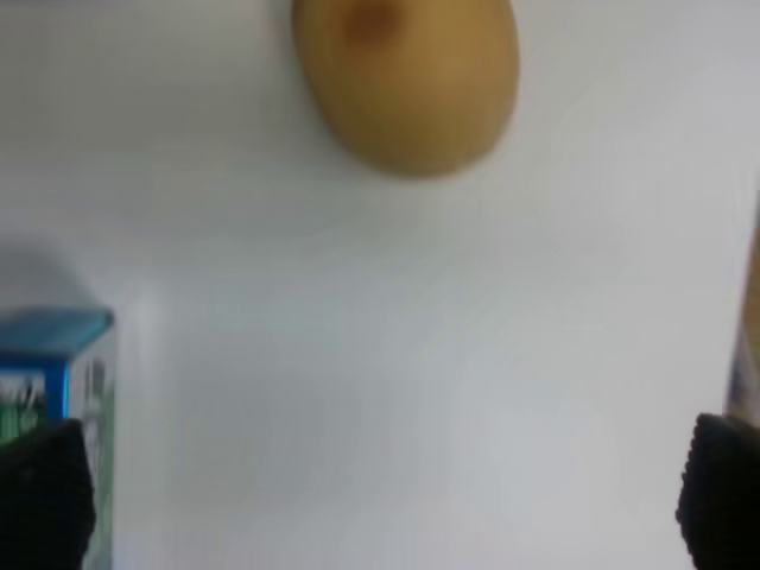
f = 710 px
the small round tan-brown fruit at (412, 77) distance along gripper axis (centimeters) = 9
